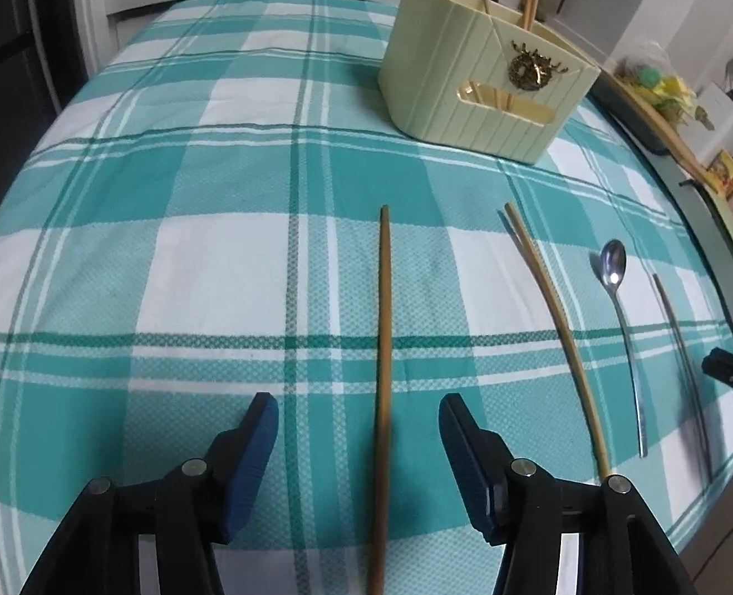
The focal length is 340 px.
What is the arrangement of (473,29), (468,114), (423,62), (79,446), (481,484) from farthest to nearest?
(468,114), (423,62), (473,29), (79,446), (481,484)

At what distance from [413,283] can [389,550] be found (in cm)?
13.7

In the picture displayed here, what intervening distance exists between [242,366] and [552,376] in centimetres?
17.1

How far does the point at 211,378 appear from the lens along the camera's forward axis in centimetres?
14.1

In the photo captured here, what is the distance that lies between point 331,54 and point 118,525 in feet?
1.399

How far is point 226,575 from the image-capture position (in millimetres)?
99

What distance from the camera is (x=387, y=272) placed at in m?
0.188

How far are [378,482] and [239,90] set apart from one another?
1.026 feet

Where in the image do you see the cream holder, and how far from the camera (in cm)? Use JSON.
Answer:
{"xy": [482, 89], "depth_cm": 21.6}

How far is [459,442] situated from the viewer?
98 millimetres

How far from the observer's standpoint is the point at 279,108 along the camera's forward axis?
244 mm

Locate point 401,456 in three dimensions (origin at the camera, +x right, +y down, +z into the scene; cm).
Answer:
(1.6, 7.1, 14.3)

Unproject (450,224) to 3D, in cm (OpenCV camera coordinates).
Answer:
(5.5, -4.8, 21.8)

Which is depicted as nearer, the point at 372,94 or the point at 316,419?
the point at 316,419

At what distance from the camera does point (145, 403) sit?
4.98 inches

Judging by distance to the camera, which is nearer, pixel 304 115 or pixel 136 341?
pixel 136 341

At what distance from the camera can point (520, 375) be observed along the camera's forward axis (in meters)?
0.177

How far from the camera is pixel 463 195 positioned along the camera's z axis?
0.237 metres
